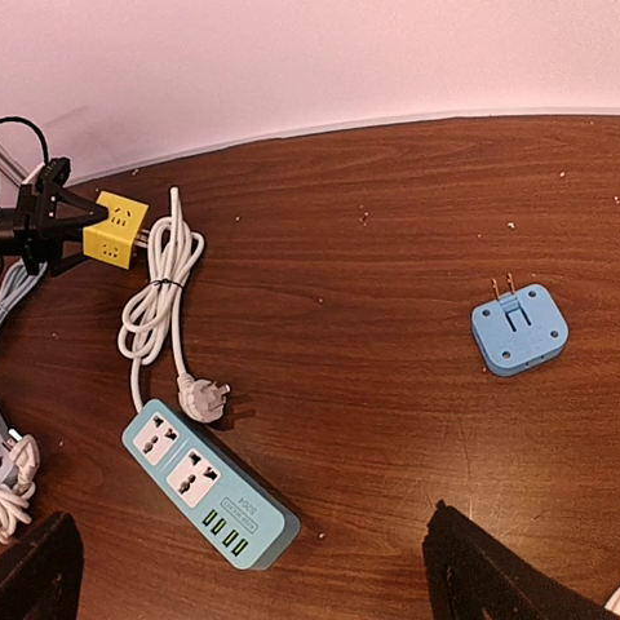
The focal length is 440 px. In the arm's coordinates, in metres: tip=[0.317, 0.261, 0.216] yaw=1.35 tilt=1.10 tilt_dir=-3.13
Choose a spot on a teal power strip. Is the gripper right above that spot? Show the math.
Teal power strip: pixel (230, 509)
Going straight down, the gripper lands at: (387, 560)
Gap right in the image ≈ -0.096 m
Gap up in the image ≈ 0.043 m
Image right, in the arm's axes = (cos(yaw), sin(yaw)) = (cos(1.35), sin(1.35)) = (0.219, 0.976)
Image up, in the arm's axes = (-sin(yaw), cos(yaw)) = (-0.976, 0.219)
Move = gap right * image right + gap up * image up = -0.096 * (0.219, 0.976) + 0.043 * (-0.976, 0.219) = (-0.063, -0.084) m
New position = tip + move = (0.317, 0.261) + (-0.063, -0.084) = (0.254, 0.177) m
Length of the move = sqrt((-0.063)^2 + (-0.084)^2) = 0.105 m
Lined up (within 0.02 m)? 0.105 >= 0.02, so no
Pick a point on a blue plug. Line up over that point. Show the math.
Blue plug: pixel (519, 328)
Going straight down, the gripper lands at: (387, 560)
Gap right in the image ≈ 0.122 m
Gap up in the image ≈ 0.134 m
Image right, in the arm's axes = (cos(yaw), sin(yaw)) = (cos(1.35), sin(1.35)) = (0.219, 0.976)
Image up, in the arm's axes = (-sin(yaw), cos(yaw)) = (-0.976, 0.219)
Move = gap right * image right + gap up * image up = 0.122 * (0.219, 0.976) + 0.134 * (-0.976, 0.219) = (-0.104, 0.148) m
New position = tip + move = (0.317, 0.261) + (-0.104, 0.148) = (0.213, 0.409) m
Length of the move = sqrt((-0.104)^2 + 0.148^2) = 0.181 m
Lined up before the move (within 0.02 m)? 0.181 >= 0.02, so no
